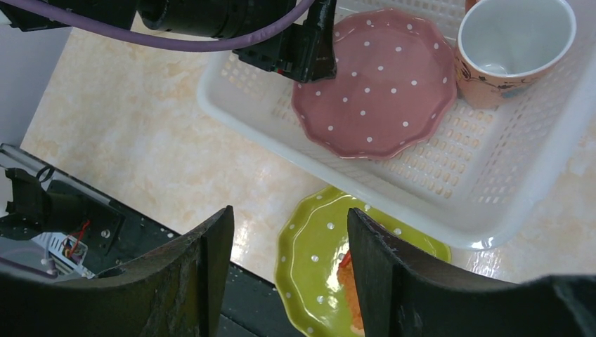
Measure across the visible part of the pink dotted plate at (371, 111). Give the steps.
Actual size ~ 19.3 cm
Edge pixels: (334, 152), (425, 19)
Apparent size = sqrt((425 - 334)**2 + (152 - 19)**2) = 161 px
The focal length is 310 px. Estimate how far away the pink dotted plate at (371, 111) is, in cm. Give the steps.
Distance = focal length * actual size / apparent size = 310 * 19.3 / 161 = 37.2 cm
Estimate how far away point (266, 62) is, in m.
0.302
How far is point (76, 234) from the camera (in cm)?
50.6
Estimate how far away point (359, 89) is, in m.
0.386
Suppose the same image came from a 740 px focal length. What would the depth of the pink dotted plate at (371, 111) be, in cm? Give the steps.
Distance = focal length * actual size / apparent size = 740 * 19.3 / 161 = 88.7 cm
